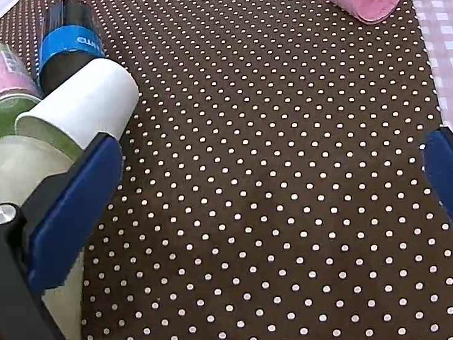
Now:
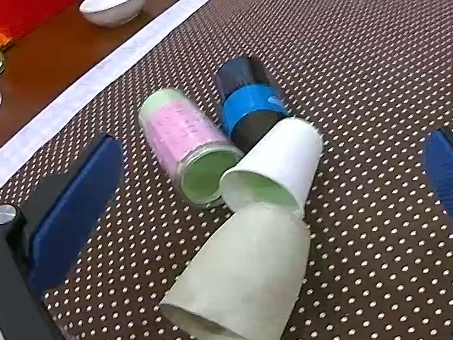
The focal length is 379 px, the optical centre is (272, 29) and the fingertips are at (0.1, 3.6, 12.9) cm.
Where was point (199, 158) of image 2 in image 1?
out of view
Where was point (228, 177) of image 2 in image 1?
[19, 124]
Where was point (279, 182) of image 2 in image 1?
[56, 124]
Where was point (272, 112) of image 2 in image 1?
[82, 52]
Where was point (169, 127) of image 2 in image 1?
out of view
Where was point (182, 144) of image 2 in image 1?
out of view
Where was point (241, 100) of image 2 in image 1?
[52, 43]
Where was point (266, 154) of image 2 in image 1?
[62, 97]
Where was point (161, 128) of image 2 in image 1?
out of view
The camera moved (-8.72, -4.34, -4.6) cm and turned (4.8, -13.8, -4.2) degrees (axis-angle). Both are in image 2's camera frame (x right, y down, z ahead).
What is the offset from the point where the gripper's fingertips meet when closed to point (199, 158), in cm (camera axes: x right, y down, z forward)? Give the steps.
In image 1: out of view, so can't triangulate
Estimated depth ~ 30.4 cm
Right of the camera ~ -6.2 cm
Down from the camera ~ 10.9 cm
From the fingertips = (right, down, depth) - fingertips = (-6.2, 10.9, 30.4) - (0.1, 3.6, 12.9) = (-6.3, 7.3, 17.5) cm
Between the fingers? no
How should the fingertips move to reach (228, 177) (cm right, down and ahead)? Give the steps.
In image 1: (19, 124)
Lens distortion: too large to triangulate
Estimated depth ~ 29.4 cm
Right of the camera ~ -3.7 cm
Down from the camera ~ 12.2 cm
From the fingertips = (right, down, depth) - fingertips = (-3.7, 12.2, 29.4) - (0.1, 3.6, 12.9) = (-3.8, 8.6, 16.5) cm
Between the fingers? no
